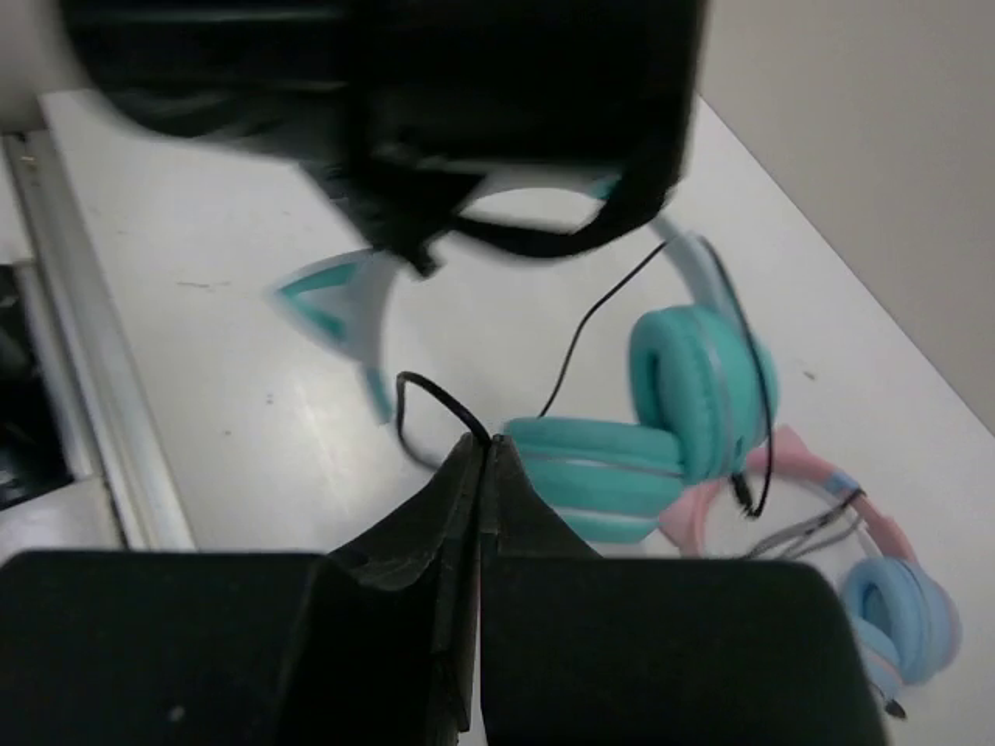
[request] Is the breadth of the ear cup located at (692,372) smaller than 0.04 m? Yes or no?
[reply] no
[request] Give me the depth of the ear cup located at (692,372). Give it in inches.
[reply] approximately 10.9 in
